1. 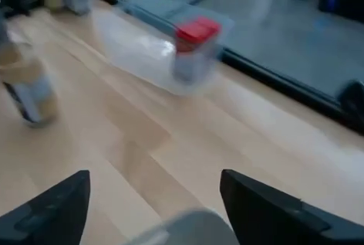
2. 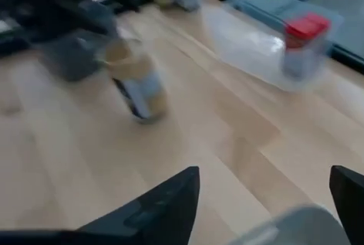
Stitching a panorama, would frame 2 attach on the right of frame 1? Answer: No
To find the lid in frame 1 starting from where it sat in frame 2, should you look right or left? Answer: Left
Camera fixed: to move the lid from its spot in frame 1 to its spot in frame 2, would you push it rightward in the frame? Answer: Yes
